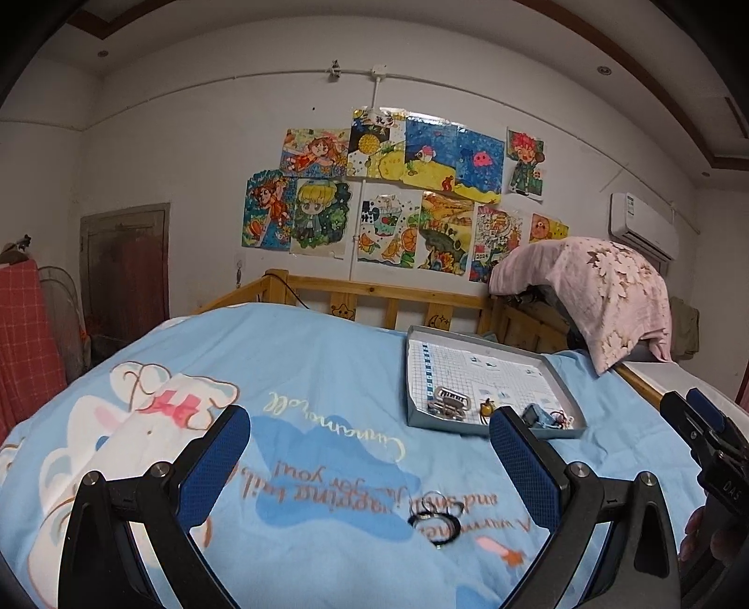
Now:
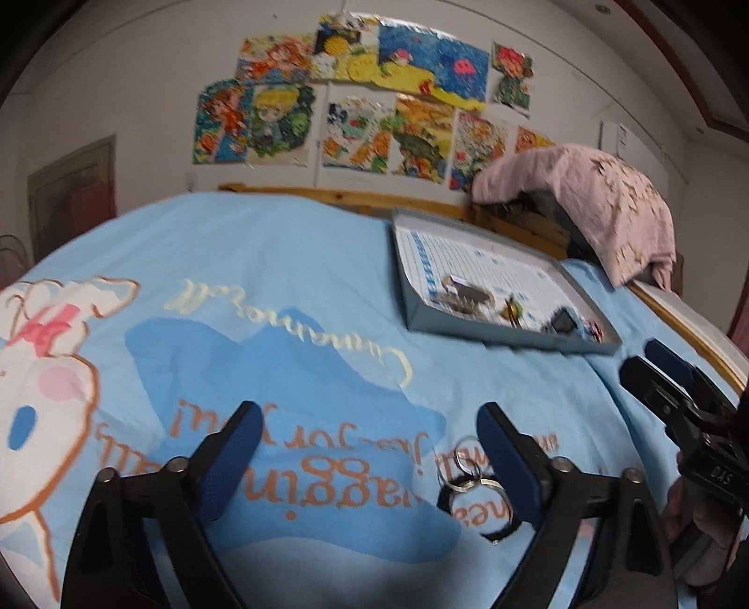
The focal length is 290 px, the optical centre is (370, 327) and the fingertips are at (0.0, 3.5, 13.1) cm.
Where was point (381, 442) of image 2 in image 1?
[378, 489]
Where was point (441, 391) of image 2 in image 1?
[421, 464]
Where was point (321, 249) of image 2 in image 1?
[354, 368]
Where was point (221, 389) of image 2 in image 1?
[296, 457]
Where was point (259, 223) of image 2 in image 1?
[311, 343]
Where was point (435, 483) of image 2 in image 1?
[407, 512]
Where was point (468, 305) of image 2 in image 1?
[450, 409]
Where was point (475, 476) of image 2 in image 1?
[432, 512]
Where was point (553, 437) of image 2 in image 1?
[494, 497]
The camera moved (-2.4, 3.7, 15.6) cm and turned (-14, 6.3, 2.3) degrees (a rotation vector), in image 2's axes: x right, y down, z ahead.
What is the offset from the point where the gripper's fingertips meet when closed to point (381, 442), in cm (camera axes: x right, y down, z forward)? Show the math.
Same point in image 1: (378, 489)
Lens distortion: too large to triangulate
Depth by eye ≈ 15.8 cm
Right of the camera ≈ 0.7 cm
Down from the camera ≈ 6.7 cm
Offset = (right, down, depth) - fingertips = (0.7, 6.7, 15.8) - (0.0, 3.5, 13.1) = (0.7, 3.2, 2.7) cm
Would the fingertips close on that exact spot? no
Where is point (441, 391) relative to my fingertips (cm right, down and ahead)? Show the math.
Same point in image 1: (421, 464)
Lens distortion: too large to triangulate
Depth by eye ≈ 21.5 cm
Right of the camera ≈ 5.5 cm
Down from the camera ≈ 5.0 cm
Offset = (right, down, depth) - fingertips = (5.5, 5.0, 21.5) - (0.0, 3.5, 13.1) = (5.5, 1.5, 8.4) cm
Would the fingertips close on that exact spot? no
